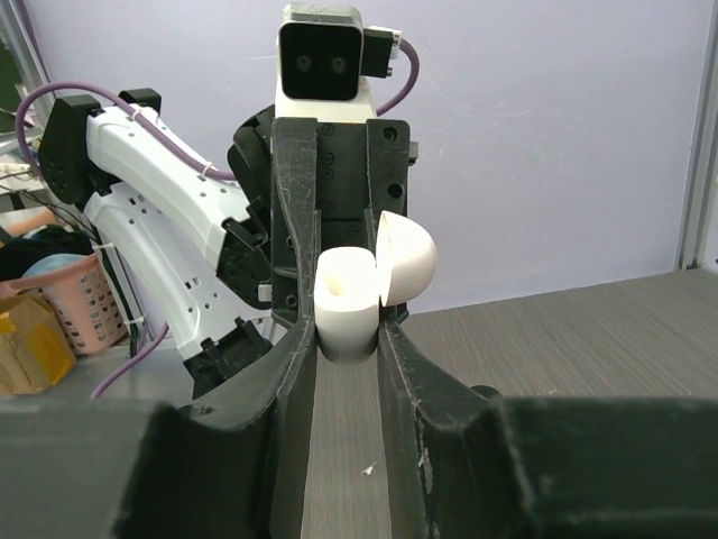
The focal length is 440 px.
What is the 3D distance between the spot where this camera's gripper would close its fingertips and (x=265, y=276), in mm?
196

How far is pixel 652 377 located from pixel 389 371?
564 millimetres

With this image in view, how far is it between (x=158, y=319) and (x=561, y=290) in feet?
2.342

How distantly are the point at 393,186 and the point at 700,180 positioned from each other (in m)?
0.771

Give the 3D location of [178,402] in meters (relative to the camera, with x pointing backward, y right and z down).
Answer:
(-0.635, -0.252, 0.185)

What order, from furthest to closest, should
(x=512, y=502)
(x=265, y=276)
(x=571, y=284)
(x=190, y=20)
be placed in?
(x=571, y=284) → (x=190, y=20) → (x=265, y=276) → (x=512, y=502)

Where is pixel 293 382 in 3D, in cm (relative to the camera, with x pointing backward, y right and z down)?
(-9.4, -1.3, 2.3)

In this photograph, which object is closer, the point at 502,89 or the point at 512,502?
the point at 512,502

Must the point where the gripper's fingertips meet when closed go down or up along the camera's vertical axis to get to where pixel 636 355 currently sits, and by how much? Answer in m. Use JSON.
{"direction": "down", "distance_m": 0.087}

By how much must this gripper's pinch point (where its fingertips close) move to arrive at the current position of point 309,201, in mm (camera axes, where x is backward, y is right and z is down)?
(-45, -17, -50)

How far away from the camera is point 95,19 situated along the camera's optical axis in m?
0.603

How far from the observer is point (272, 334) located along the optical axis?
2.495ft

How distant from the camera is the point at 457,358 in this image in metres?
0.627

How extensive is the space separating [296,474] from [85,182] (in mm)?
427

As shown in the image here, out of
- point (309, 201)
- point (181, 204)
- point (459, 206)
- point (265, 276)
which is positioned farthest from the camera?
point (459, 206)

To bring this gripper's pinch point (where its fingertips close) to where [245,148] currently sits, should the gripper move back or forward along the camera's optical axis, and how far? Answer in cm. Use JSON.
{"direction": "forward", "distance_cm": 15.5}

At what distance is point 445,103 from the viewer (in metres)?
0.681

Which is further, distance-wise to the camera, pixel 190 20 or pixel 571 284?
pixel 571 284

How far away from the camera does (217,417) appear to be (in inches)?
2.66

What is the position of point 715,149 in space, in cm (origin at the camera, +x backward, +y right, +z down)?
(-70.2, 58.3, -20.0)

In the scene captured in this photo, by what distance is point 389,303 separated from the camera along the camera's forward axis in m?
0.135

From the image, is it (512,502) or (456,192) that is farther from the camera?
(456,192)

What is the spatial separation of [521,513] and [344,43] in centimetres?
22.8

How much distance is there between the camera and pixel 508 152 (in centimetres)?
71.2

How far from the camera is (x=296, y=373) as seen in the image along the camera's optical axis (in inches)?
3.92

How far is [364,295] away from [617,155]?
757 millimetres

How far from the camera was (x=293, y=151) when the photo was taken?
0.678ft
